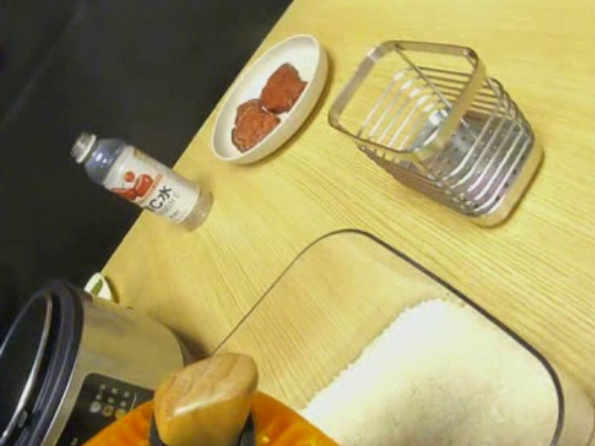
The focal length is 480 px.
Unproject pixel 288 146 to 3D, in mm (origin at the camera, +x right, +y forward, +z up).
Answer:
(-9, 523, 98)

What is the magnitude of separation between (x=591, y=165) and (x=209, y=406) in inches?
10.01

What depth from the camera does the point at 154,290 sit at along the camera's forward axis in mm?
608

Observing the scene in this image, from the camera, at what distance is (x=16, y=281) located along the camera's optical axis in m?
0.770

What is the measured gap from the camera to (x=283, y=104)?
54.7cm

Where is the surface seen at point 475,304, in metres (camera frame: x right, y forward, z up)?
(0.109, 0.261, -0.056)

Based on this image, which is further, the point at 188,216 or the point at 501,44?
the point at 188,216

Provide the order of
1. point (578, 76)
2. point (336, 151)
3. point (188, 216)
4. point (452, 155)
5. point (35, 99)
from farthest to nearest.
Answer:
point (35, 99)
point (188, 216)
point (336, 151)
point (578, 76)
point (452, 155)

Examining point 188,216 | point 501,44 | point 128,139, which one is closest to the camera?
point 501,44

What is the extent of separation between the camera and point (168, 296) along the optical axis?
0.566m

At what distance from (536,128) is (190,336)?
0.402 metres

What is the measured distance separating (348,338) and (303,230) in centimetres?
13.9

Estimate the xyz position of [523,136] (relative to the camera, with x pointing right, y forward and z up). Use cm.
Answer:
(13.4, 24.1, 5.2)

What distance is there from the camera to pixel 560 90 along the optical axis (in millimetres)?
272

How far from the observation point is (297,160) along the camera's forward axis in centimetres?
49.4

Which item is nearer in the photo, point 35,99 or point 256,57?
point 35,99

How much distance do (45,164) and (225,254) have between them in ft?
1.381

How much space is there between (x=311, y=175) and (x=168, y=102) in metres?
0.413

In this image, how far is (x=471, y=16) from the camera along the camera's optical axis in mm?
373

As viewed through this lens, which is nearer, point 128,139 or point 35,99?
point 35,99

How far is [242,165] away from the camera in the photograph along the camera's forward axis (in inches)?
23.25

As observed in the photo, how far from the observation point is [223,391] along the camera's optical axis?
112 mm

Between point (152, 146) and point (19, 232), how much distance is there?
308 mm
